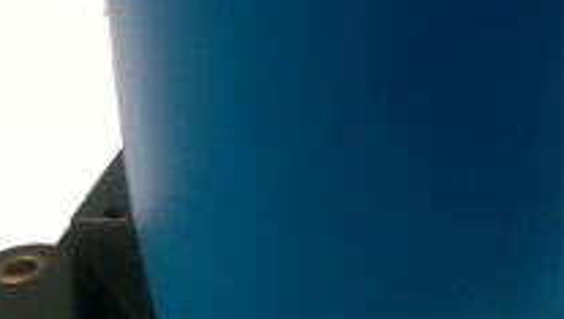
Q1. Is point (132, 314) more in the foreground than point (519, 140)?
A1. No

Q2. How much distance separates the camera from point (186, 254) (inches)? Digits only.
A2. 2.3

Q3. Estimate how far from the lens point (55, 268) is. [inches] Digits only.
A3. 3.0

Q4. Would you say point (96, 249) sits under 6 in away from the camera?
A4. Yes

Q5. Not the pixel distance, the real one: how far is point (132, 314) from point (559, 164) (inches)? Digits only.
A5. 2.3

